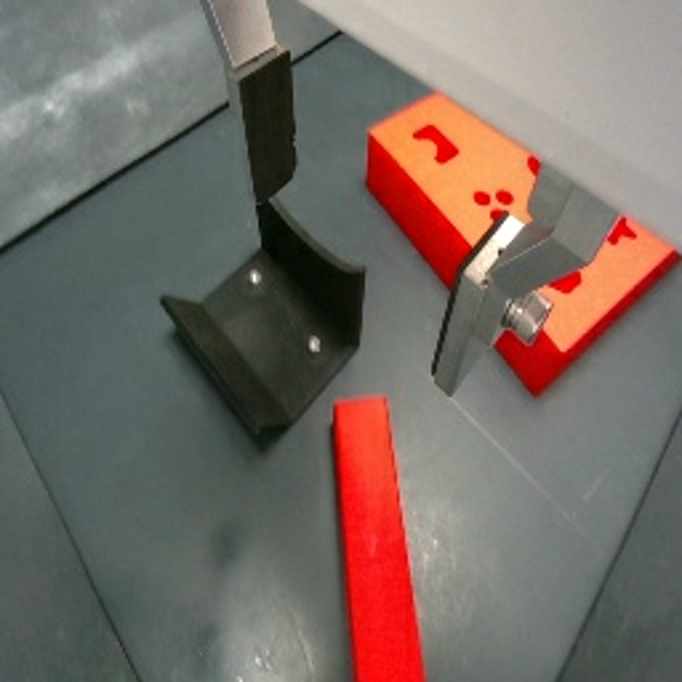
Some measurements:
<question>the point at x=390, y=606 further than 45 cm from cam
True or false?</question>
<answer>false</answer>
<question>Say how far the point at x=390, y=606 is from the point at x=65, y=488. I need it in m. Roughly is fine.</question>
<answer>0.23 m</answer>
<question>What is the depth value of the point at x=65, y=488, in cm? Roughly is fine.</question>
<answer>29 cm</answer>
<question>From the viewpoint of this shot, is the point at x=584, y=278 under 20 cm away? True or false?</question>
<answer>false</answer>
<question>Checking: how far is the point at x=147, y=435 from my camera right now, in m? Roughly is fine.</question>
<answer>0.31 m</answer>
